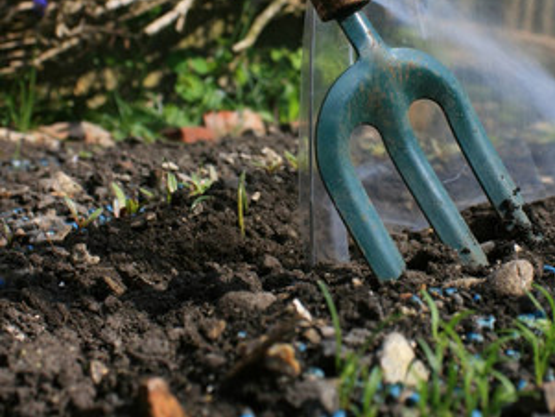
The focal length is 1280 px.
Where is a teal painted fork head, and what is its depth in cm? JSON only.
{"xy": [389, 117], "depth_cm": 50.1}
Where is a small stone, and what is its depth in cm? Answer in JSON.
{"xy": [401, 362], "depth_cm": 39.7}
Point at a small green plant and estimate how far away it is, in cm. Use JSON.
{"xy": [456, 388], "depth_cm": 39.2}
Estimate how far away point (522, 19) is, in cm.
58.3
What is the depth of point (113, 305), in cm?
46.8
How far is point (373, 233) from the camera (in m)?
0.475
